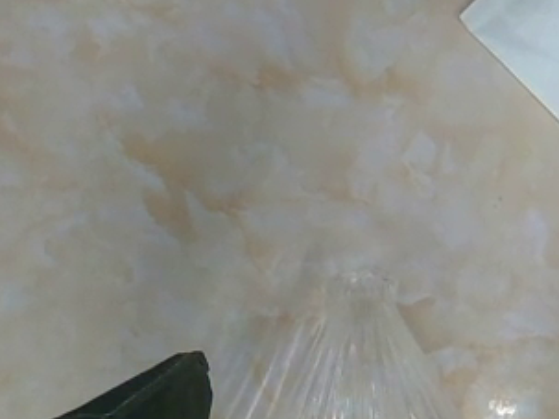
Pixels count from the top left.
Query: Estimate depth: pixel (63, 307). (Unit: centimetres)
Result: 31.0 centimetres.
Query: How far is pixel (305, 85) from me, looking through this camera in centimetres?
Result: 32.7 centimetres.
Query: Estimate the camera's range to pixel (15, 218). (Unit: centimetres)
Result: 31.3 centimetres.
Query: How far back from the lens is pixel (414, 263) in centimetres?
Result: 32.1 centimetres.
